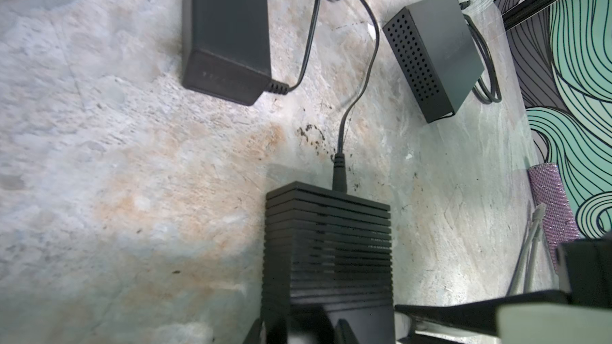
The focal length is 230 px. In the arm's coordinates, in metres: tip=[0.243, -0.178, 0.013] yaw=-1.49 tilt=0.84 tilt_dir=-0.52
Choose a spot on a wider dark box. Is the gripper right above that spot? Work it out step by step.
Wider dark box: at (428, 35)
Spot straight below the gripper: (295, 332)
Gap right in the image: about 0.149 m
Gap up in the image: about 0.213 m
Image right, in the arm's axes = (cos(yaw), sin(yaw)) = (cos(-1.49), sin(-1.49)) = (0.081, -0.997)
Image up, in the arm's axes = (-sin(yaw), cos(yaw)) = (0.997, 0.081)
Move = gap right * image right + gap up * image up = 0.149 * (0.081, -0.997) + 0.213 * (0.997, 0.081) = (0.224, -0.131) m
Target = tip + move = (0.243, -0.178) + (0.224, -0.131) = (0.467, -0.309) m
Length of the move = sqrt(0.224^2 + (-0.131)^2) = 0.259 m
Lined up (within 0.02 m)? 0.259 >= 0.02, so no
